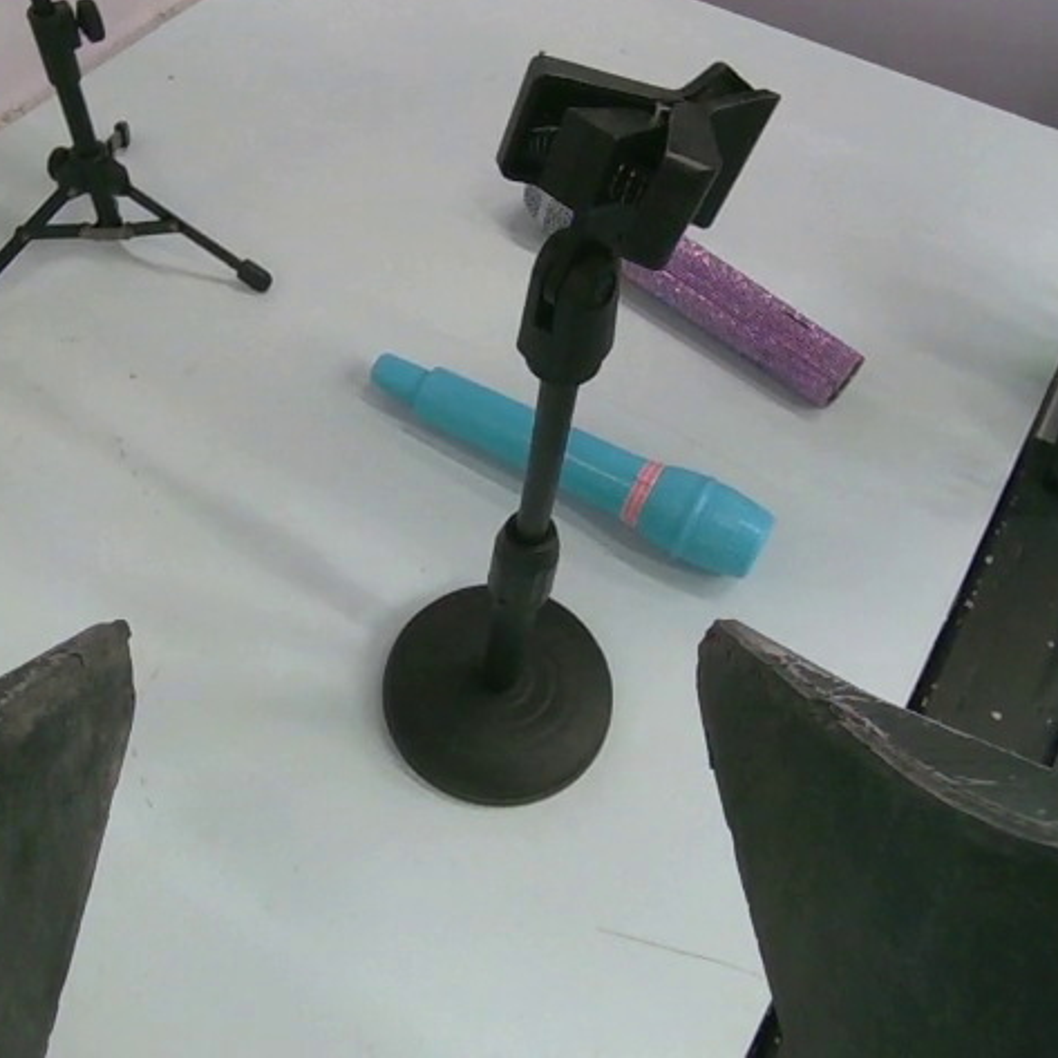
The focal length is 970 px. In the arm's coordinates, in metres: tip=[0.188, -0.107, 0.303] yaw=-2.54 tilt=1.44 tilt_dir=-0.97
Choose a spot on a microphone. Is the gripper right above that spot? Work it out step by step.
Microphone: pixel (690, 515)
Where the gripper would land: (417, 952)
Gap right in the picture ~ 0.136 m
Gap up in the picture ~ 0.194 m
Picture right, in the arm's axes = (cos(yaw), sin(yaw)) = (cos(-2.54), sin(-2.54)) = (-0.824, -0.566)
Picture up, in the arm's axes = (-sin(yaw), cos(yaw)) = (0.566, -0.824)
Move = gap right * picture right + gap up * picture up = 0.136 * (-0.824, -0.566) + 0.194 * (0.566, -0.824) = (-0.002, -0.237) m
Target = tip + move = (0.188, -0.107) + (-0.002, -0.237) = (0.186, -0.344) m
Distance to move = sqrt((-0.002)**2 + (-0.237)**2) = 0.237 m
Lined up (within 0.02 m)? 0.237 >= 0.02, so no
